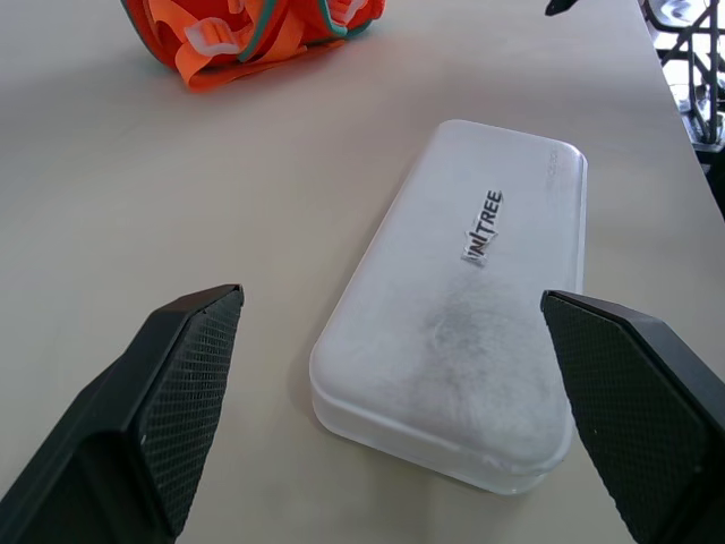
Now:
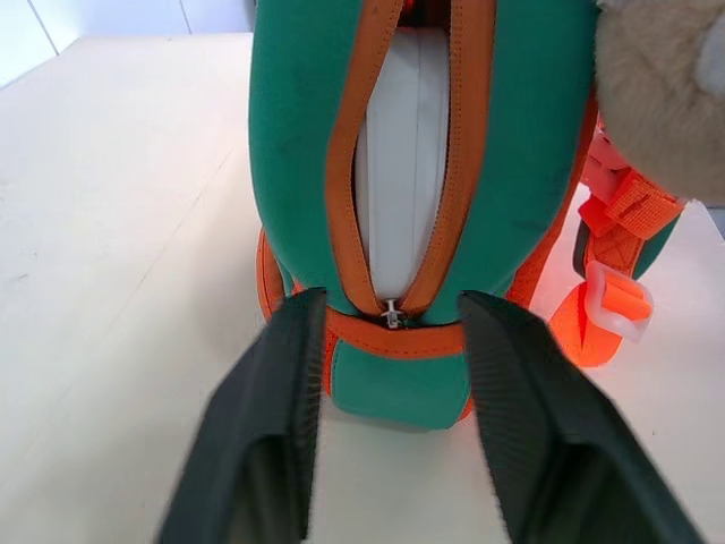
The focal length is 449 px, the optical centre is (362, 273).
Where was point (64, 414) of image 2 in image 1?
out of view
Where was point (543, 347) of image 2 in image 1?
on the gripper
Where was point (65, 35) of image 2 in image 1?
out of view
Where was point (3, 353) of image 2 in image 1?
out of view
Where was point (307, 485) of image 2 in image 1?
on the gripper
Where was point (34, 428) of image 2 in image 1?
out of view
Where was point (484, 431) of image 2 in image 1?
on the gripper
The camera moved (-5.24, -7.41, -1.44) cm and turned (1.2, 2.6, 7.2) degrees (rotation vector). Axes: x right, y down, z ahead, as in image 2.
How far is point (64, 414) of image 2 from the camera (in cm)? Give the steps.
Match in image 1: out of view, so can't triangulate
Depth by eye ≈ 23.2 cm
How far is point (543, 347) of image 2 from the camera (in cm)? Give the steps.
Match in image 1: it moves with the camera, so can't triangulate
Depth by eye ≈ 7.2 cm
